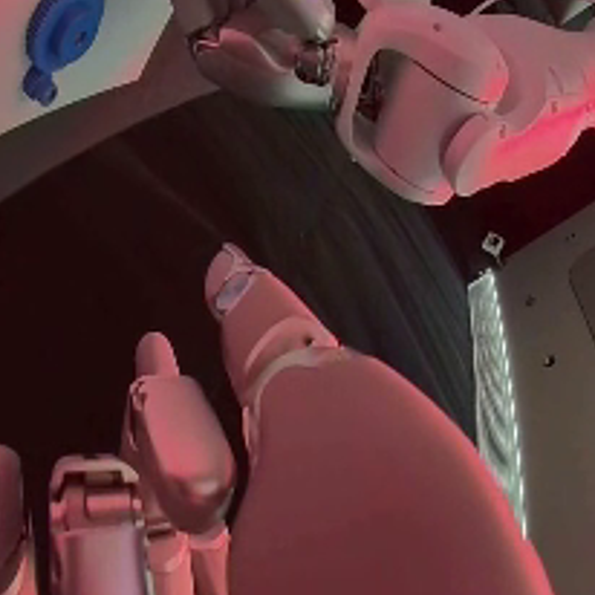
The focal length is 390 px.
3D distance between point (590, 489) and the blue gear at (62, 24):
75.5 inches
the blue gear at (62, 24) z distance from camera:
8.6 inches
point (558, 527) depth estimate:
51.2 inches
depth at point (122, 41):
12.8 inches
